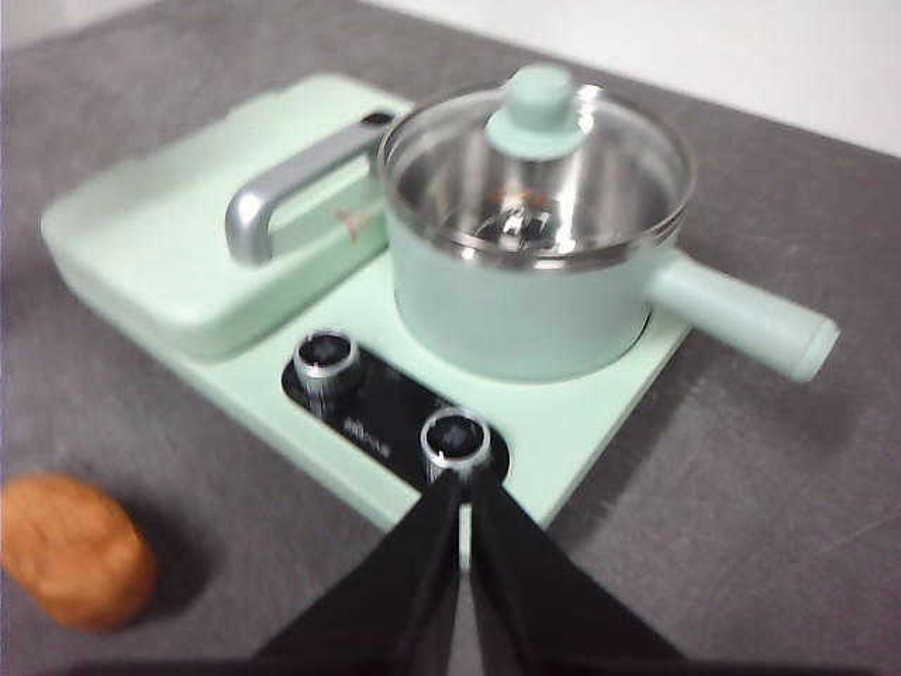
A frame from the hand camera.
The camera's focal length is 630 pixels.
Input: How far is the control dials near (455, 438) beyond where the jaws currently end, along the gripper axis? (Unit: m)
Output: 0.152 m.
